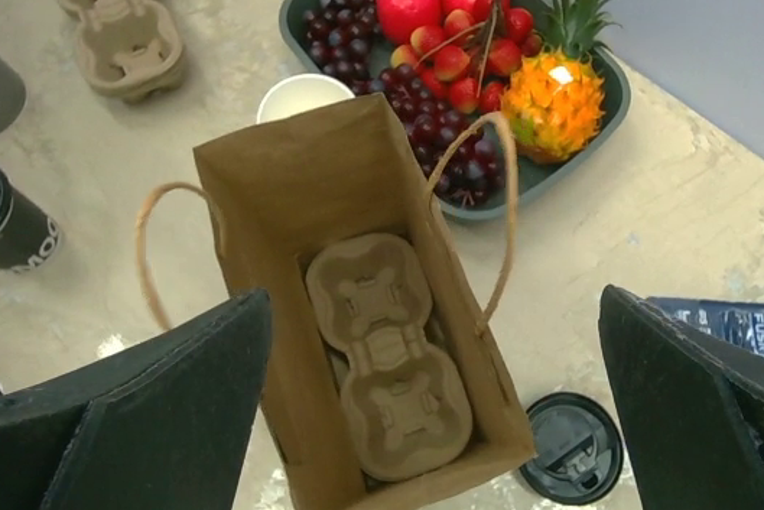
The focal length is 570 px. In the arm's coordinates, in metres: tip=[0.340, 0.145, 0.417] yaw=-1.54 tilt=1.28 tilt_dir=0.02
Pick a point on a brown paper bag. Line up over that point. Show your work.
Brown paper bag: at (311, 179)
Spot straight below the gripper: (426, 422)
Offset right in the image ≈ -0.087 m
Offset up in the image ≈ 0.158 m
Image right, in the arm's axes = (cos(yaw), sin(yaw)) = (cos(-1.54), sin(-1.54)) = (0.031, -1.000)
Image up, in the arm's axes = (-sin(yaw), cos(yaw)) = (1.000, 0.031)
Move = offset right * image right + offset up * image up = -0.087 * (0.031, -1.000) + 0.158 * (1.000, 0.031) = (0.155, 0.092) m
Goal = tip + move = (0.340, 0.145) + (0.155, 0.092) = (0.495, 0.237) m
Distance to move = sqrt(0.155^2 + 0.092^2) = 0.180 m
Lined up already (within 0.02 m)? 0.180 >= 0.02, so no
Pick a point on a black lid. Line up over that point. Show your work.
Black lid: at (575, 468)
Spot straight below the gripper: (426, 422)
Offset right in the image ≈ 0.130 m
Offset up in the image ≈ -0.037 m
Image right, in the arm's axes = (cos(yaw), sin(yaw)) = (cos(-1.54), sin(-1.54)) = (0.031, -1.000)
Image up, in the arm's axes = (-sin(yaw), cos(yaw)) = (1.000, 0.031)
Move = offset right * image right + offset up * image up = 0.130 * (0.031, -1.000) + (-0.037) * (1.000, 0.031) = (-0.033, -0.131) m
Goal = tip + move = (0.340, 0.145) + (-0.033, -0.131) = (0.307, 0.014) m
Distance to move = sqrt((-0.033)^2 + (-0.131)^2) = 0.135 m
Lined up already (within 0.02 m)? 0.135 >= 0.02, so no
